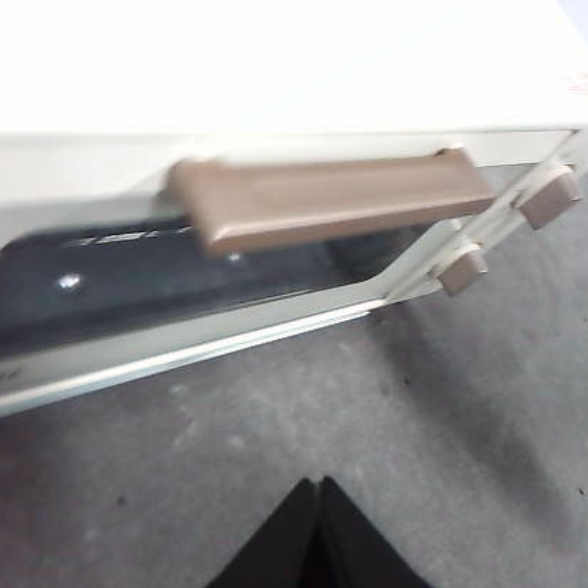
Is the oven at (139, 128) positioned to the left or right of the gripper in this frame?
left
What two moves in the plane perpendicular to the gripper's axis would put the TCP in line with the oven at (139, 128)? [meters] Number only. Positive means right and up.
(-0.047, 0.064)
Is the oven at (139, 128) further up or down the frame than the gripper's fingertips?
up
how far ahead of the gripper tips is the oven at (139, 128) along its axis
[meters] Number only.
0.069
